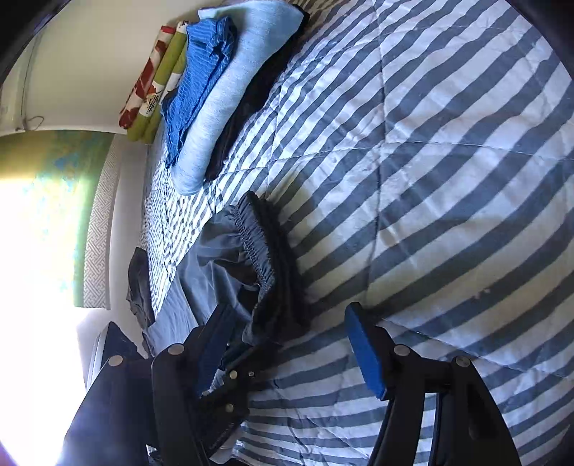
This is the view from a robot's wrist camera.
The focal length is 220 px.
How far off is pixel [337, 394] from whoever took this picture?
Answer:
approx. 135 mm
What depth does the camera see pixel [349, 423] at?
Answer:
approx. 123 mm
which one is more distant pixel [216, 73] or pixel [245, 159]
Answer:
pixel [245, 159]
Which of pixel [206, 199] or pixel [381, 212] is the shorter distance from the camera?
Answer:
pixel [381, 212]
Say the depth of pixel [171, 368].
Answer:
approx. 62 mm
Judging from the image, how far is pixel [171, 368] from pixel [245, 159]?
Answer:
approx. 218 mm
